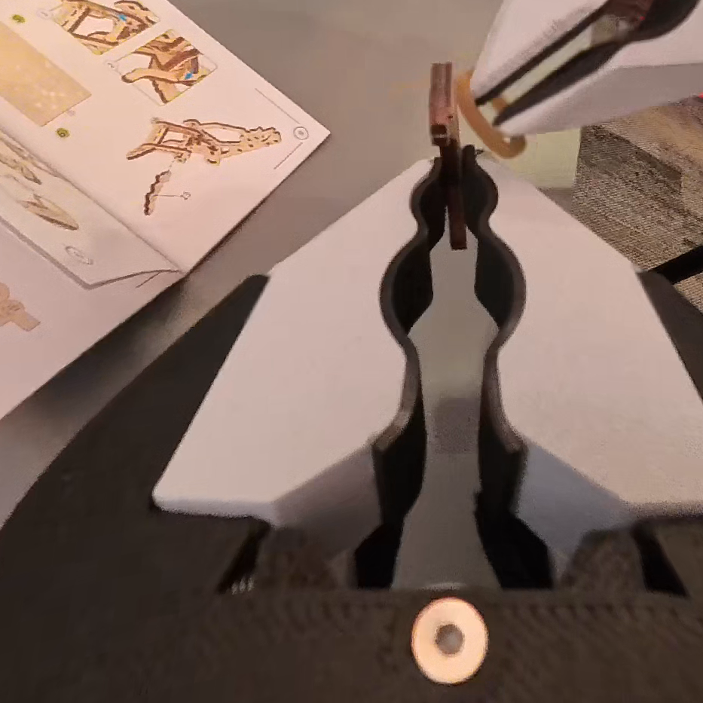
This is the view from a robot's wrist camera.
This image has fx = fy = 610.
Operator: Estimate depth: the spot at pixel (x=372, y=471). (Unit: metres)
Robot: Around 0.073 m
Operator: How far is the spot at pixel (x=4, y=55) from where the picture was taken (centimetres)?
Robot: Around 22.1 cm
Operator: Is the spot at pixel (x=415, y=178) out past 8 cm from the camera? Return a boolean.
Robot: True
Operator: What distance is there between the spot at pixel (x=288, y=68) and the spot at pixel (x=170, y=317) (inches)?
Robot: Around 4.9 in
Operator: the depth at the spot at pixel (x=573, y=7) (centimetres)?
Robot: Around 9.3 cm
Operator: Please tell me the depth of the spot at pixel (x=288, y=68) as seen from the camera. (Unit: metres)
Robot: Around 0.261 m
